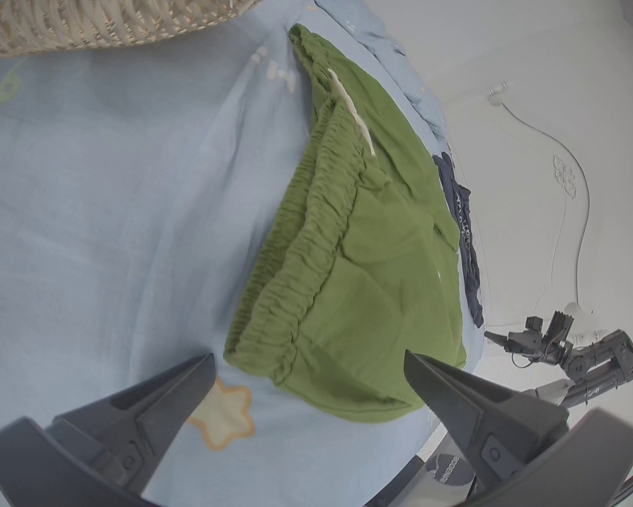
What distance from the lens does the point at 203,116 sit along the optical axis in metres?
0.097

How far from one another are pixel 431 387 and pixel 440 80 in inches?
80.55

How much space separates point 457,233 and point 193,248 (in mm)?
521

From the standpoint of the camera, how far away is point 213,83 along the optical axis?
102 millimetres

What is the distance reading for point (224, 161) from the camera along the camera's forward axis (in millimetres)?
103

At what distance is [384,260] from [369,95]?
0.191 metres

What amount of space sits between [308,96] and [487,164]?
3.904ft

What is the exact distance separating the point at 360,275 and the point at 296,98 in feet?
0.526

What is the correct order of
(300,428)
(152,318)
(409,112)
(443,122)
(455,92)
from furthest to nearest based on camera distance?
(455,92) → (443,122) → (409,112) → (300,428) → (152,318)

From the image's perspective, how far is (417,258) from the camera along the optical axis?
129mm

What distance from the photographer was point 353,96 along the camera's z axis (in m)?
0.167

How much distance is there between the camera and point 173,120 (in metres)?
0.084

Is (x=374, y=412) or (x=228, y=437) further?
(x=374, y=412)

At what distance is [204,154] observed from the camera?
9.5cm

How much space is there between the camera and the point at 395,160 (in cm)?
21.7

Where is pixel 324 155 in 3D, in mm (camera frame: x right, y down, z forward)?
(5, -55, 109)

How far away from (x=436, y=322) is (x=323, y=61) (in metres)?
0.238

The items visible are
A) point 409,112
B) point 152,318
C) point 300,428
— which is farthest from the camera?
point 409,112

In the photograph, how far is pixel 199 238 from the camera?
3.47 inches

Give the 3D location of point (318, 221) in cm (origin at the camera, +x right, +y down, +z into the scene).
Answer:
(0.1, -1.5, 9.8)

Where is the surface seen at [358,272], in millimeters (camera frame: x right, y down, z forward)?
(23, 10, 111)

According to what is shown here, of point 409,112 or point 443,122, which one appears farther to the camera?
point 443,122
